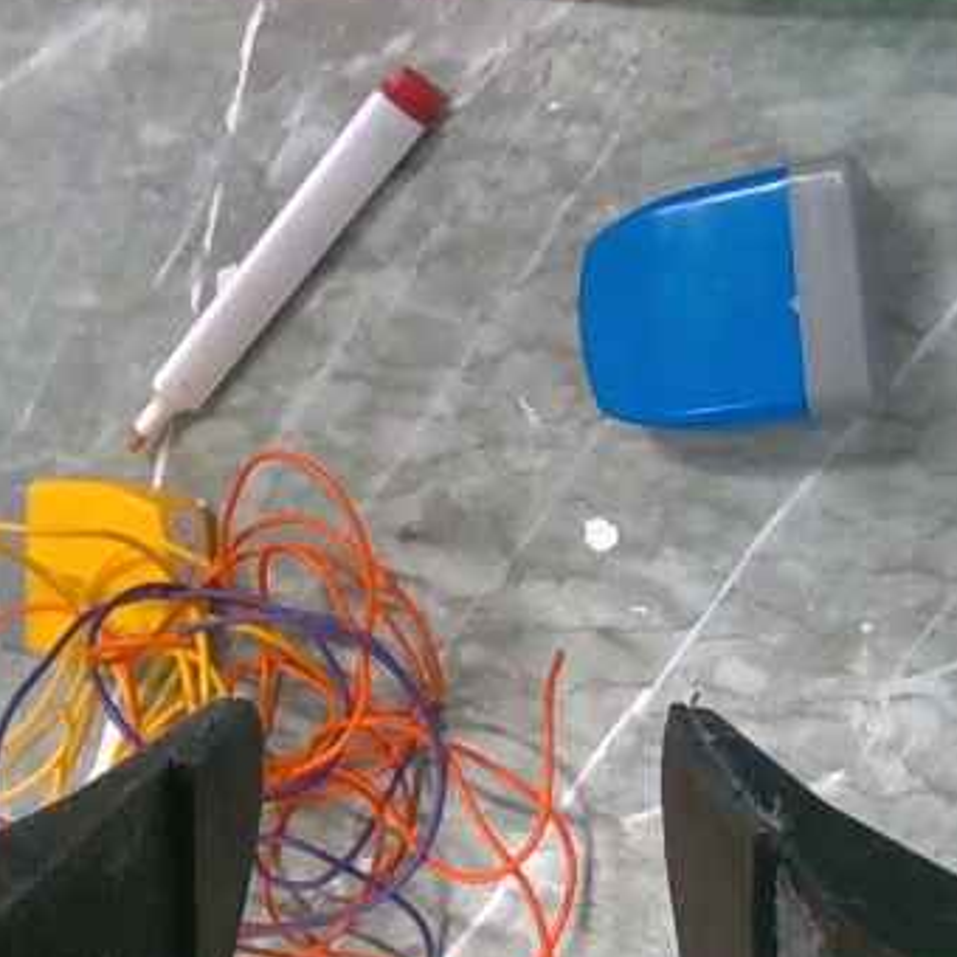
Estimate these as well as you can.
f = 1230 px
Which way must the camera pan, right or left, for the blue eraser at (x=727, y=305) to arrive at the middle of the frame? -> Right
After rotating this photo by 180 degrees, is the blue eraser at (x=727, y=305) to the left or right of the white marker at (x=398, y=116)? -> Left
